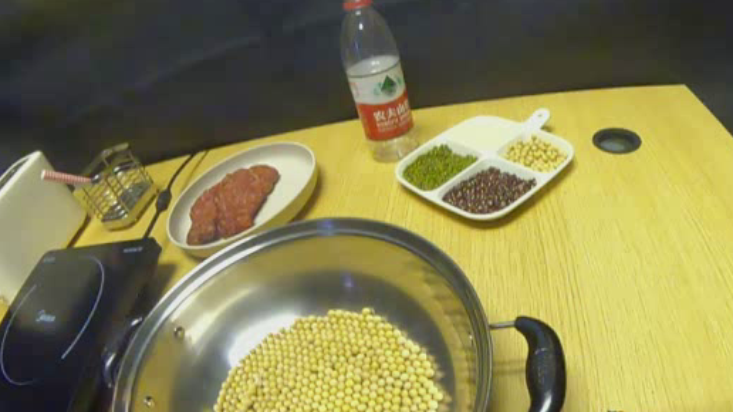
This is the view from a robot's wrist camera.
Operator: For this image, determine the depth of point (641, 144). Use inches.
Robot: It's about 16.8 in away.
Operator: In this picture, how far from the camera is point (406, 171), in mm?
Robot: Depth: 499 mm.
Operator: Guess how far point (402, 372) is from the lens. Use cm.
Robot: Roughly 29.0 cm from the viewpoint.
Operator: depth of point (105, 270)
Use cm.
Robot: Approximately 43.8 cm.
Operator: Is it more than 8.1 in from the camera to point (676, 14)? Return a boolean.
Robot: true
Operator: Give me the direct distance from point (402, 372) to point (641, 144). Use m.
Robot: They're about 0.373 m apart.
